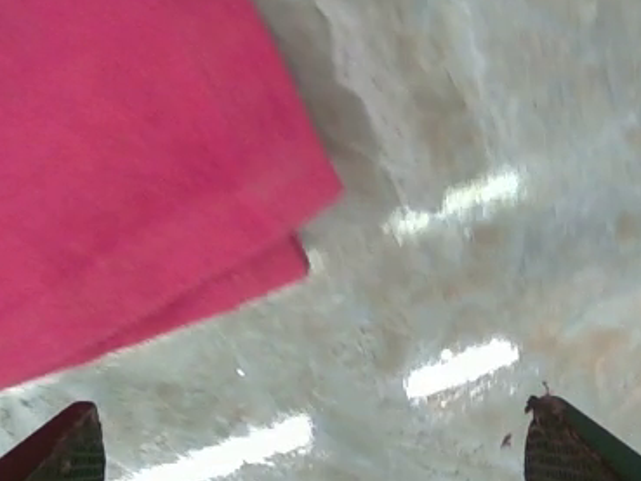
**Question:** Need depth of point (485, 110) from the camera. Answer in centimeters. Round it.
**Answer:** approx. 16cm

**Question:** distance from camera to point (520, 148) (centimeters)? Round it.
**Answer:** approx. 17cm

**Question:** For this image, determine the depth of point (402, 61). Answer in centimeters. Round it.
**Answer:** approx. 16cm

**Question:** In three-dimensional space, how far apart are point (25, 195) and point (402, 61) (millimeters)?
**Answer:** approx. 100mm

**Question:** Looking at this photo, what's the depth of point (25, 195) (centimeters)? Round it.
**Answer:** approx. 17cm

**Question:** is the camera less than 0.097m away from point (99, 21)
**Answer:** no

